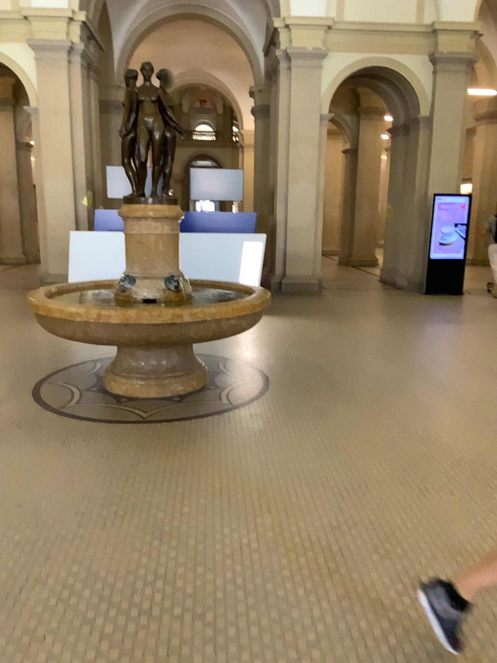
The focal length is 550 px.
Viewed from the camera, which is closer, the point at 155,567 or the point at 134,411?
the point at 155,567

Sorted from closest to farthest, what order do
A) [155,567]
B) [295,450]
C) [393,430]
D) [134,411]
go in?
[155,567]
[295,450]
[393,430]
[134,411]

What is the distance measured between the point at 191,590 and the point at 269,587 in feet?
1.00

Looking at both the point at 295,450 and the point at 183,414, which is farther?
the point at 183,414

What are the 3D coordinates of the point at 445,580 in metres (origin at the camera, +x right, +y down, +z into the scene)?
(0.78, 1.00, 2.19)

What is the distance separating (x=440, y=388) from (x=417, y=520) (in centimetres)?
220

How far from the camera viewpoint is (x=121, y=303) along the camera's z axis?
14.4 feet

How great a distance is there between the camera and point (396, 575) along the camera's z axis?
7.40 ft

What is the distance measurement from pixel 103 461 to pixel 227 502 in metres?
0.89

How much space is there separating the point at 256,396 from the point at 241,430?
0.68 meters

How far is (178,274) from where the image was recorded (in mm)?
4633

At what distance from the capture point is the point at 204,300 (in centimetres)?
445

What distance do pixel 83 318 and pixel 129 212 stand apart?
37.3 inches

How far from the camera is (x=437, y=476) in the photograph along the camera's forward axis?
3.11 metres

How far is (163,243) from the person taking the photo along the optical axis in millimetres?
4406

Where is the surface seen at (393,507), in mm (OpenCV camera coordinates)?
(723, 894, 2773)

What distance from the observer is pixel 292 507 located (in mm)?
2768

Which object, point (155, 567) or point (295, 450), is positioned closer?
point (155, 567)

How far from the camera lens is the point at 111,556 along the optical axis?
236 cm

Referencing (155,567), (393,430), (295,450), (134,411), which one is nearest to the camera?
(155,567)

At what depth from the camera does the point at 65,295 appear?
465cm

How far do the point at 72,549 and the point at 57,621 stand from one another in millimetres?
442

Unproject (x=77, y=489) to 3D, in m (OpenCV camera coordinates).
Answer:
(-0.91, 0.85, 2.92)
